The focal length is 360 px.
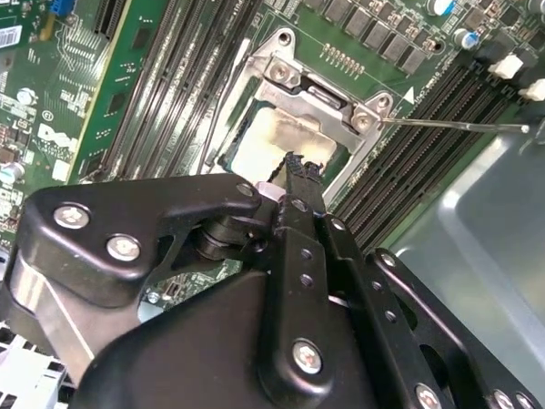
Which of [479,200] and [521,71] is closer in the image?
[521,71]

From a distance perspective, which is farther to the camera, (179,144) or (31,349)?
(31,349)

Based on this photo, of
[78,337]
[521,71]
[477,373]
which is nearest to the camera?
[78,337]

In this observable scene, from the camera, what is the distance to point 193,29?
0.501 ft

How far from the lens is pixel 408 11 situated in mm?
152

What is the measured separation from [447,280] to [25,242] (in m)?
0.18

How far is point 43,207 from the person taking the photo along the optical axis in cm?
6.7

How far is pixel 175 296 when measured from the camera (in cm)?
23.8

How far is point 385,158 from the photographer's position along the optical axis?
18.9 cm

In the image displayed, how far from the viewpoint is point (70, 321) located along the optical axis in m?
0.06

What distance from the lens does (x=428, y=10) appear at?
0.15m

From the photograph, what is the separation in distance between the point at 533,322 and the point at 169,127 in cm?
17.5

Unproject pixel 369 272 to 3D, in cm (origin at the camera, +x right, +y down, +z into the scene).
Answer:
(2.7, 1.9, 10.1)

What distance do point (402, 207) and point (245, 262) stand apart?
126mm

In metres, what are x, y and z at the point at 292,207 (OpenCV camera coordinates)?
(0.007, 0.001, 0.120)

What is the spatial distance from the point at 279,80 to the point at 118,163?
92 mm

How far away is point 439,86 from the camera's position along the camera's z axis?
0.17m

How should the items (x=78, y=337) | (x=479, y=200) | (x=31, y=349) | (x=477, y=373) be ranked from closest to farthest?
(x=78, y=337) < (x=477, y=373) < (x=479, y=200) < (x=31, y=349)

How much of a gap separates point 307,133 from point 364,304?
4.16 inches

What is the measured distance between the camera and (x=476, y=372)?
86 mm

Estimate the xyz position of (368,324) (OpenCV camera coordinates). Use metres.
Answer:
(0.021, 0.027, 0.081)

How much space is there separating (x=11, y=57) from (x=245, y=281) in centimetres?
13.2

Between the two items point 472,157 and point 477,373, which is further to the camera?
point 472,157
